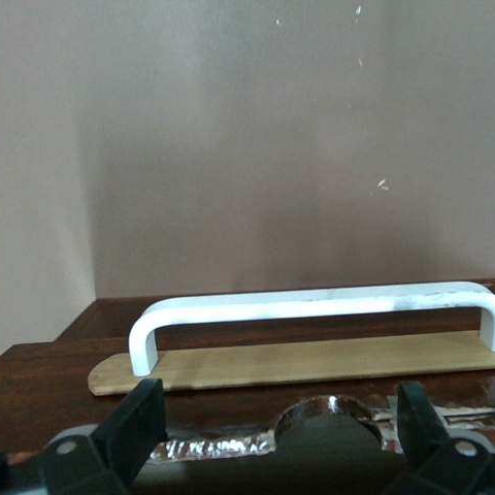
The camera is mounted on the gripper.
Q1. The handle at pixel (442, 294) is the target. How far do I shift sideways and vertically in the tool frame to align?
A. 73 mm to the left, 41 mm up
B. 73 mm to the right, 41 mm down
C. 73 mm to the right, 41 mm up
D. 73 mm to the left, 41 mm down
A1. C

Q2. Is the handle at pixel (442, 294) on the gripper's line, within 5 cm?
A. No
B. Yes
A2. A

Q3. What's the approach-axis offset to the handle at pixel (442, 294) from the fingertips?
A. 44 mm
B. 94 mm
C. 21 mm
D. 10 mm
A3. C

